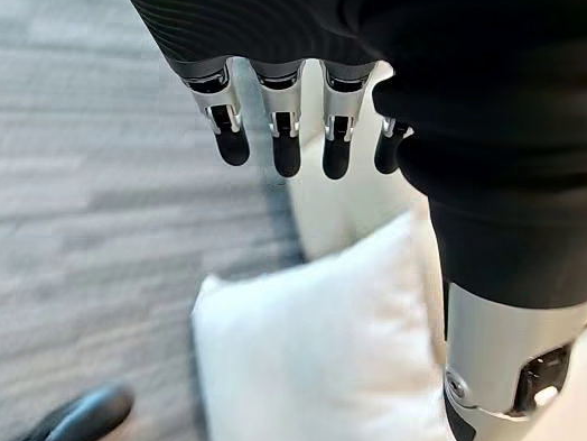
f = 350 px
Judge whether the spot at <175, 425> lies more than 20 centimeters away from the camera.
yes
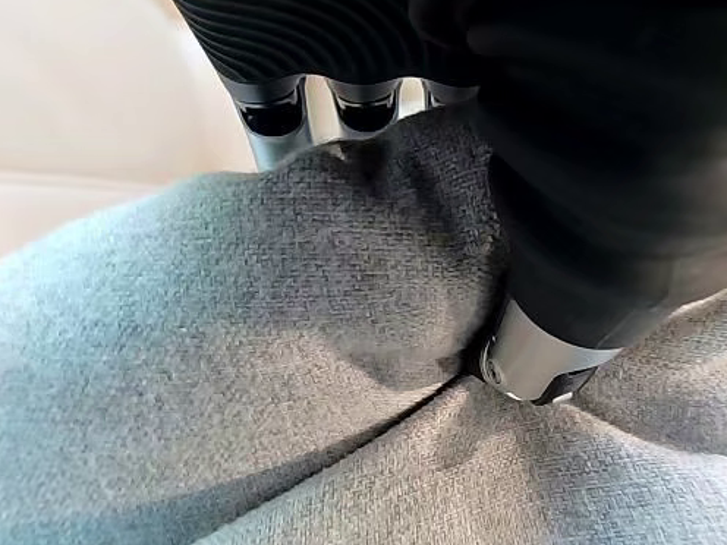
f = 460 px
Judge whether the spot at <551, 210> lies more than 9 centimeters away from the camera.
no
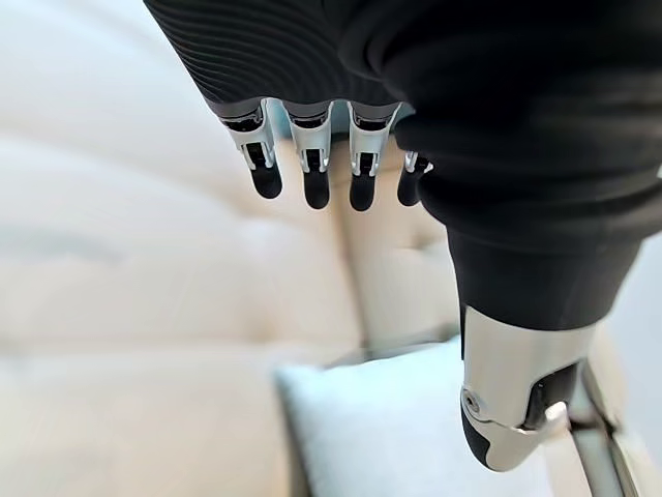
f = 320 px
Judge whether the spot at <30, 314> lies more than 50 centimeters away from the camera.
no
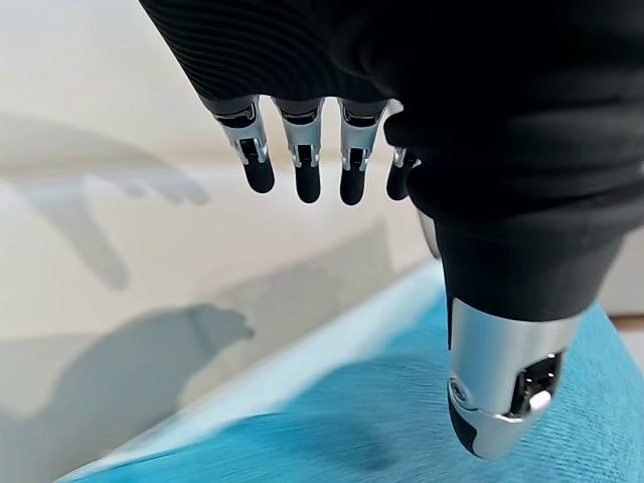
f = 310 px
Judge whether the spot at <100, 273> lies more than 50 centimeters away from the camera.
no
